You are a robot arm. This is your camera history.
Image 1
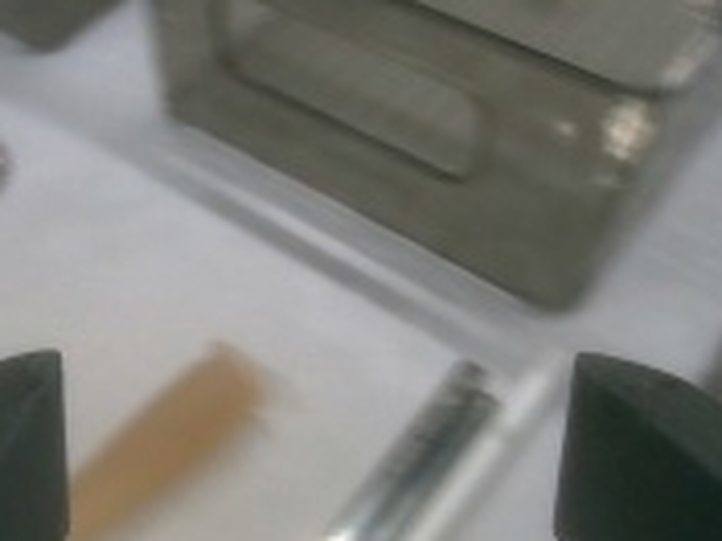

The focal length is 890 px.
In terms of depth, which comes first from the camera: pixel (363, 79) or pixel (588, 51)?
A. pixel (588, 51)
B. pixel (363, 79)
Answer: B. pixel (363, 79)
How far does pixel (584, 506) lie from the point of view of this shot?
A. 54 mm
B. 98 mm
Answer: B. 98 mm
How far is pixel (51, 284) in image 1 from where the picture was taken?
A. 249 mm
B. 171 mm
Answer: A. 249 mm
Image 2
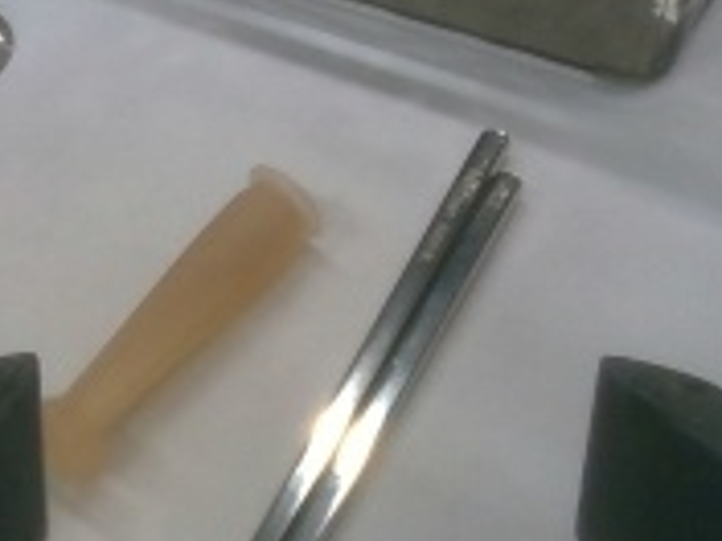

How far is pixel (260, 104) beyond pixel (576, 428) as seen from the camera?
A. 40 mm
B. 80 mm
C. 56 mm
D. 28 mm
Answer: C. 56 mm
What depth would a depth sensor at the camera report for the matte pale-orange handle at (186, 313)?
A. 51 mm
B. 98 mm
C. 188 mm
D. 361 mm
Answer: C. 188 mm
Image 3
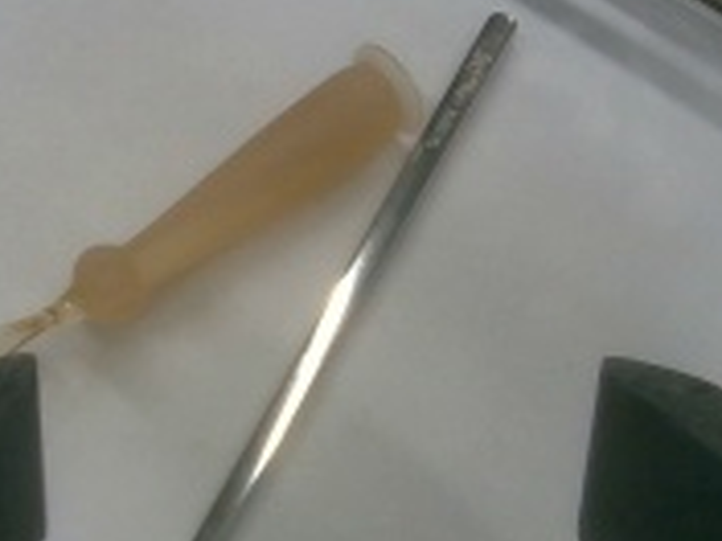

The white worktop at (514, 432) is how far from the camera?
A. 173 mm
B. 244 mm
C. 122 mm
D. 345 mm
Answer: A. 173 mm
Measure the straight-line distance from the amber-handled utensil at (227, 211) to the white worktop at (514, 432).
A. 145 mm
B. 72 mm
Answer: B. 72 mm
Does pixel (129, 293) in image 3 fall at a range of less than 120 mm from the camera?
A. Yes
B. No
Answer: B. No
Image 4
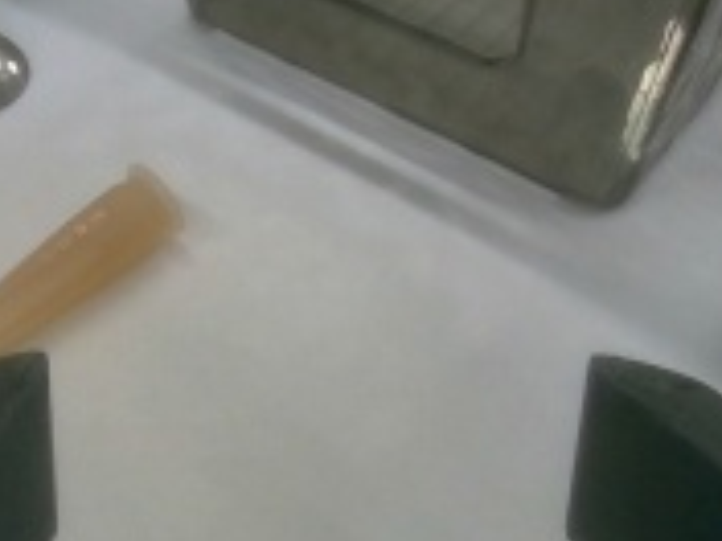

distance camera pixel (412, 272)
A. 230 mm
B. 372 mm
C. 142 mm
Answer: A. 230 mm
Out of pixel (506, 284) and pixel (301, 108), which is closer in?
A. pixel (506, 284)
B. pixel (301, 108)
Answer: A. pixel (506, 284)
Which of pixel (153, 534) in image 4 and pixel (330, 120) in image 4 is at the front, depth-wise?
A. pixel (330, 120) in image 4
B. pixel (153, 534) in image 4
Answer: B. pixel (153, 534) in image 4
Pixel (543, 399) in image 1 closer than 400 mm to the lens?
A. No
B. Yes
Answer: B. Yes
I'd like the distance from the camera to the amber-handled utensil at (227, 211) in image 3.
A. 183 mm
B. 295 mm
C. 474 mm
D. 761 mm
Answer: A. 183 mm
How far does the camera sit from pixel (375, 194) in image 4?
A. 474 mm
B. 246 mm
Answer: B. 246 mm
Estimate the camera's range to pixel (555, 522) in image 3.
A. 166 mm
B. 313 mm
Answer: A. 166 mm
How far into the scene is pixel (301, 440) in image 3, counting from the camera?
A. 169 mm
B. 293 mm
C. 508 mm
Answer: A. 169 mm
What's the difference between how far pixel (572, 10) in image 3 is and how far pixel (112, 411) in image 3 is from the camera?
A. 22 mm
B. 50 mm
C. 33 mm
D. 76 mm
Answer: B. 50 mm
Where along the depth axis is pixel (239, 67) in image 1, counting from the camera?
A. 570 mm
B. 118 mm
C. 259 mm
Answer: C. 259 mm
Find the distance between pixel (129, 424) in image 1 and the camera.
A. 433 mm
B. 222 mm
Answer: B. 222 mm
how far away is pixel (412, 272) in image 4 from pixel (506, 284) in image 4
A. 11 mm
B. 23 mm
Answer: B. 23 mm
